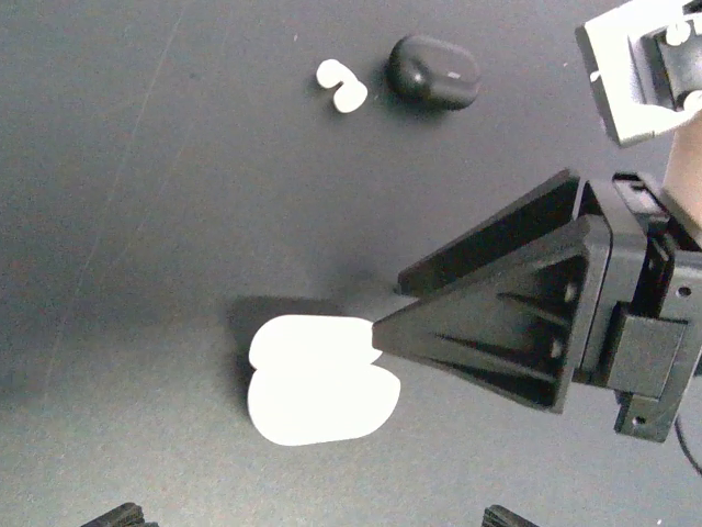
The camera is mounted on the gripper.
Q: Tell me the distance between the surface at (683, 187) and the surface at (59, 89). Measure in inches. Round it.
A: 8 inches
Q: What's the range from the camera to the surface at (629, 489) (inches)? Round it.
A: 14 inches
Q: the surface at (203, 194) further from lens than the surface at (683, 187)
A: Yes
